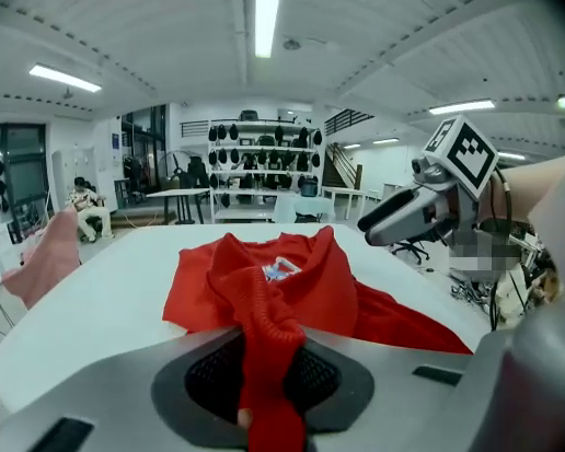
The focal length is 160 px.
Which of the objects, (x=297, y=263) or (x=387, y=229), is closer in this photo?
(x=387, y=229)

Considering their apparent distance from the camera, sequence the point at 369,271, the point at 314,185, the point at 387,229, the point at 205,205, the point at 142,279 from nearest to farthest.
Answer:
the point at 387,229, the point at 142,279, the point at 369,271, the point at 314,185, the point at 205,205

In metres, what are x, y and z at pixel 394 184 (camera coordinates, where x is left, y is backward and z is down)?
(-3.896, -5.250, -1.488)

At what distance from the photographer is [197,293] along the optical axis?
7.78 inches

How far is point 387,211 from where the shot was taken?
23.4 cm

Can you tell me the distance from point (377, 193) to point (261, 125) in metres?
5.179

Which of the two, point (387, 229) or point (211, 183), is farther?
point (211, 183)

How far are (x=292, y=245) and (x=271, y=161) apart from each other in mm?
2813

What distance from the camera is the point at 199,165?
3272mm

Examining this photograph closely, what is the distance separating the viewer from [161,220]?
2830 millimetres

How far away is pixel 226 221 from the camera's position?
323.9 cm

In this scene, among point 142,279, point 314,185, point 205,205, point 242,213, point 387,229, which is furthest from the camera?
point 205,205

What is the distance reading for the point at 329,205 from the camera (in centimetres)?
236.2

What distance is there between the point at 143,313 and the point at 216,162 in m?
2.925

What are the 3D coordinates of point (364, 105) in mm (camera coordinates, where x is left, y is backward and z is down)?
(-1886, -3218, -2736)

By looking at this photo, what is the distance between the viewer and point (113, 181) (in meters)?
2.794

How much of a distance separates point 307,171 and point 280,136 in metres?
0.805

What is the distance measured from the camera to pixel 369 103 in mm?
3190

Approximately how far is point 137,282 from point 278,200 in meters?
2.437

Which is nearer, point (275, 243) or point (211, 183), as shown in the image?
point (275, 243)

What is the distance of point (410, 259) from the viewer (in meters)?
2.145

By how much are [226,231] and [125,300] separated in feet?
1.137

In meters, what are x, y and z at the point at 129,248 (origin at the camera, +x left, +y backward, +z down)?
(0.406, -0.331, 0.053)
